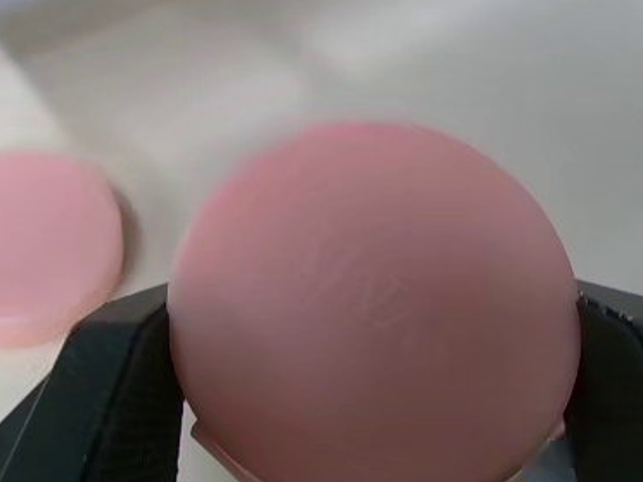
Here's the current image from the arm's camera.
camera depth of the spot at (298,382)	8cm
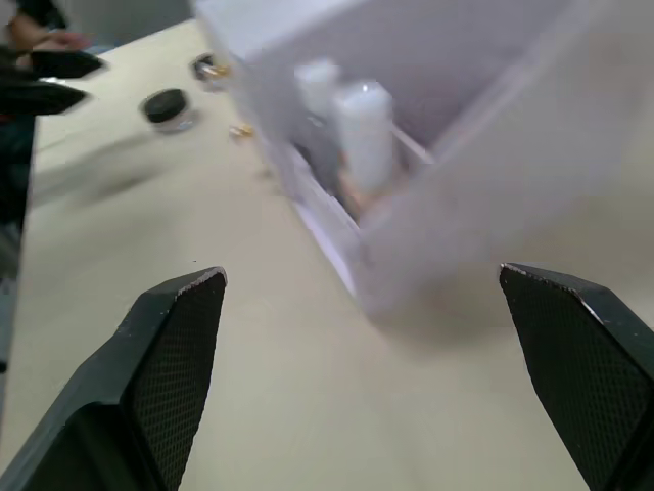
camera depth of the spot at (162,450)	6cm
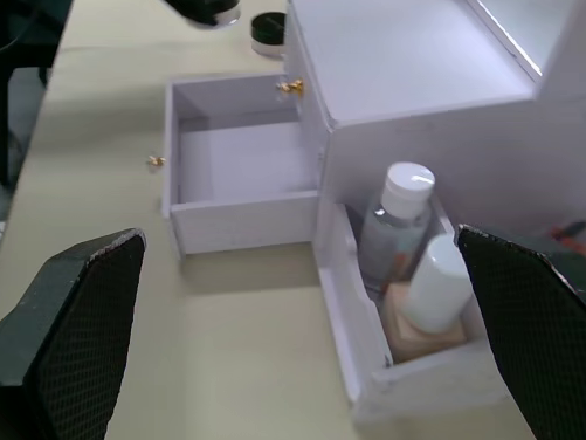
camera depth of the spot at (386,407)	25cm
